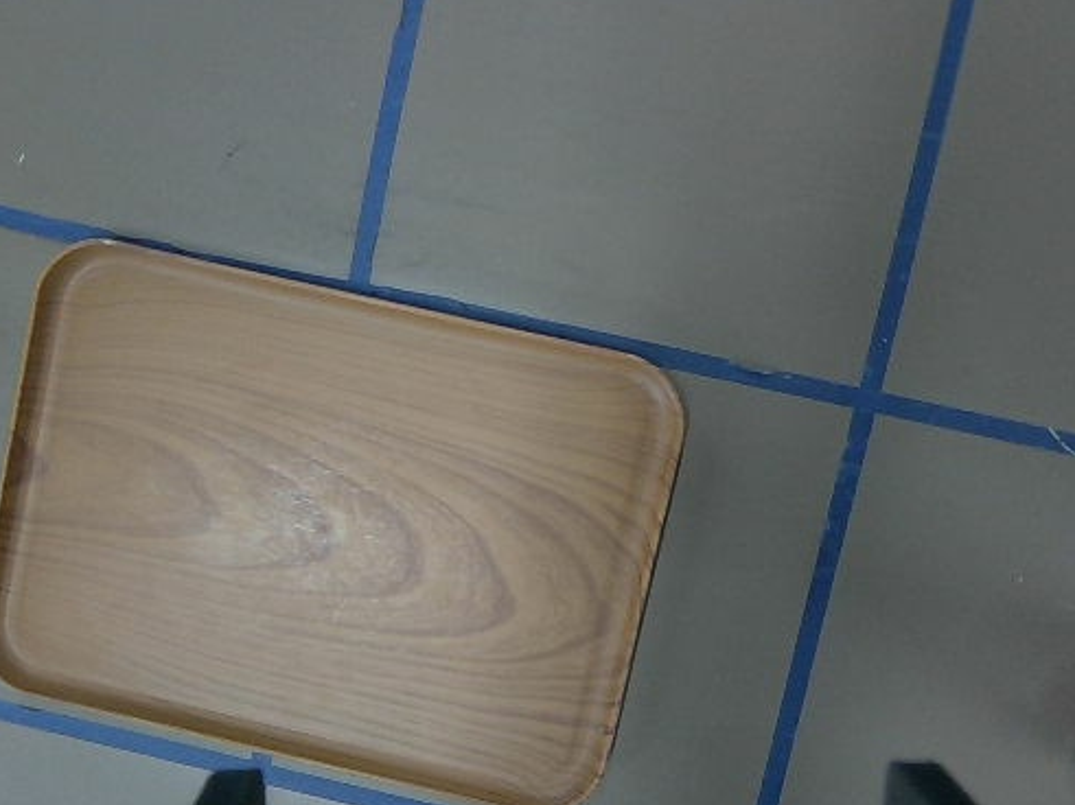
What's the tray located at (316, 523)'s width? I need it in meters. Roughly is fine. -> 0.31
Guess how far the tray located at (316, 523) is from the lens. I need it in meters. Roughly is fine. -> 0.49
